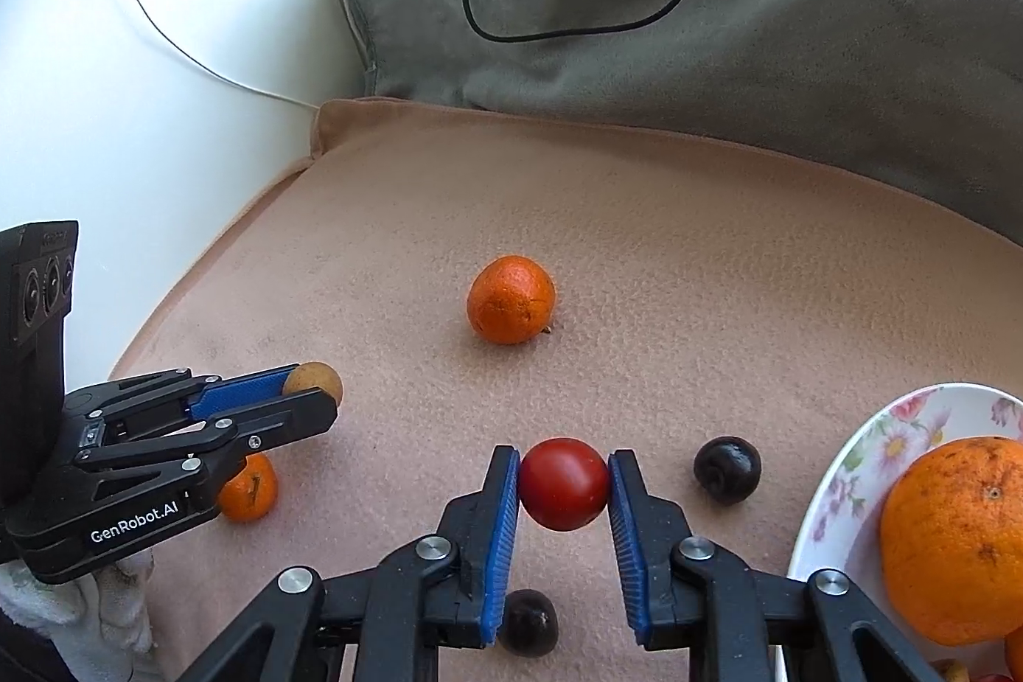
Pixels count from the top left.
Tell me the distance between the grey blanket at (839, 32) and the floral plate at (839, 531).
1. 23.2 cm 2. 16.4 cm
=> 1.
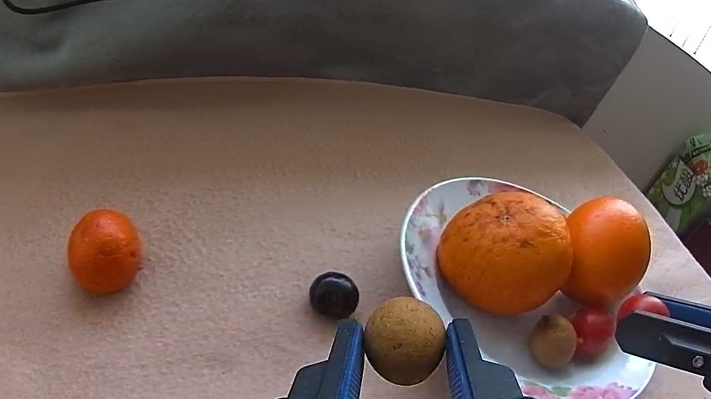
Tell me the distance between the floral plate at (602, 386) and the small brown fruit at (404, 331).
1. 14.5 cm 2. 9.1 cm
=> 1.
